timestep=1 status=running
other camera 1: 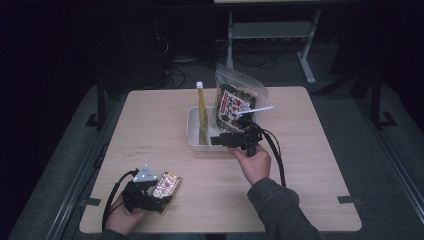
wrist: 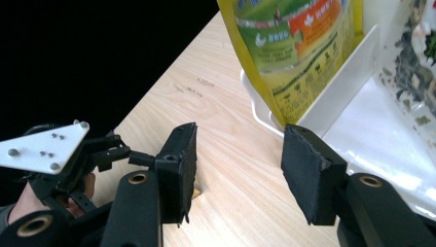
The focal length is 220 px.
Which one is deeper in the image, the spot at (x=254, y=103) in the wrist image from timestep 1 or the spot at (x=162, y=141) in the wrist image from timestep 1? The spot at (x=162, y=141) in the wrist image from timestep 1 lies farther out.
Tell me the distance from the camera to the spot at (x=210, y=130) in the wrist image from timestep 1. The spot at (x=210, y=130) in the wrist image from timestep 1 sits about 33.1 centimeters away.
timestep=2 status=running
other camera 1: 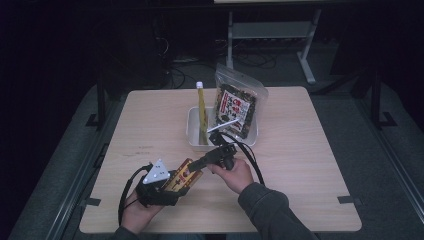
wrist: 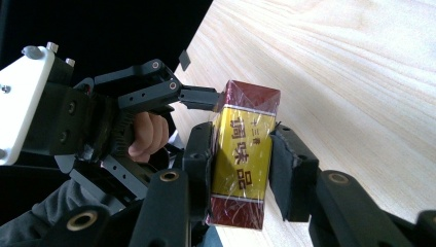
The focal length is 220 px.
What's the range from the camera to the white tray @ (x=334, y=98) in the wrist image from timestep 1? That's 21.4 centimeters.
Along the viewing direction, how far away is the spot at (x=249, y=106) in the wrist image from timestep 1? About 31.5 centimeters from the camera.
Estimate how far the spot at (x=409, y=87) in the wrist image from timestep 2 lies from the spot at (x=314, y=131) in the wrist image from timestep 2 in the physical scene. roughly 6.9 centimeters
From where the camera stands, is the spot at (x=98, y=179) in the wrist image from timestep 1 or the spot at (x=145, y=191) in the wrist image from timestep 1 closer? Looks like the spot at (x=145, y=191) in the wrist image from timestep 1.
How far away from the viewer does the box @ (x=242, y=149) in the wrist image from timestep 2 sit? Roughly 9.2 centimeters.
